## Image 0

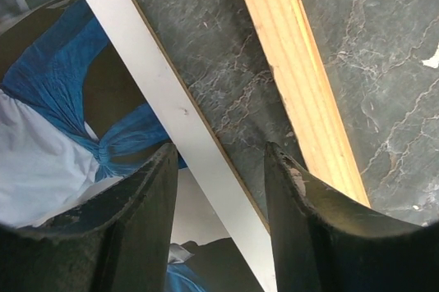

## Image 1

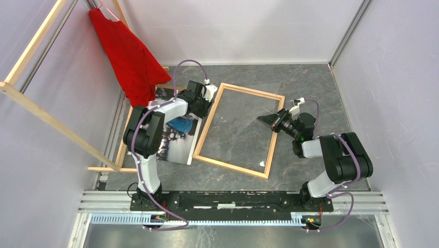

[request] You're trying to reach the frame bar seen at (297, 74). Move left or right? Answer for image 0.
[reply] right
